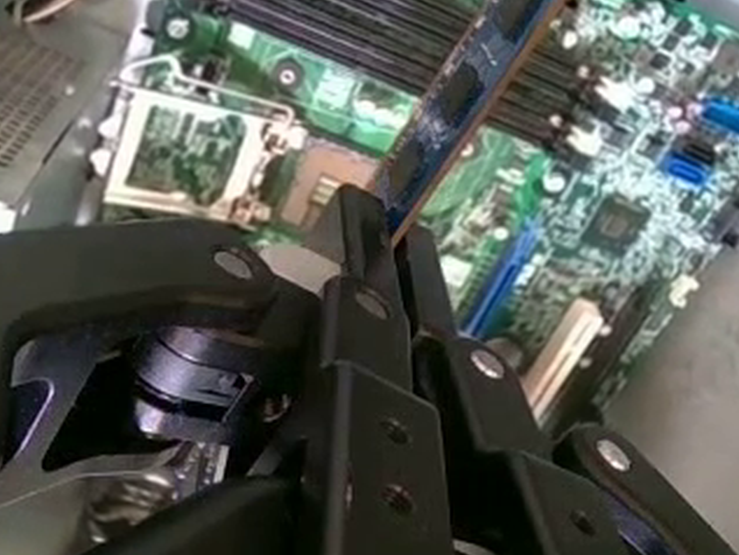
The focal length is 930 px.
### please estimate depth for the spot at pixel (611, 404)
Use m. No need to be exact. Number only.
0.43

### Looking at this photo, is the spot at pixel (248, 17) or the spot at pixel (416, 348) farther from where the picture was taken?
spot at pixel (248, 17)

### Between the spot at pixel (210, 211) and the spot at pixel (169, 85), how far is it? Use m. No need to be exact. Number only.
0.05

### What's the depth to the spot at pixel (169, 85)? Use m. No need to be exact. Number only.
0.33

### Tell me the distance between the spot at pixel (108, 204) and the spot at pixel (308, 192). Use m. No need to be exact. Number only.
0.08

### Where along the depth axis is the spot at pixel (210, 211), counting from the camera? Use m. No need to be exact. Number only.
0.36

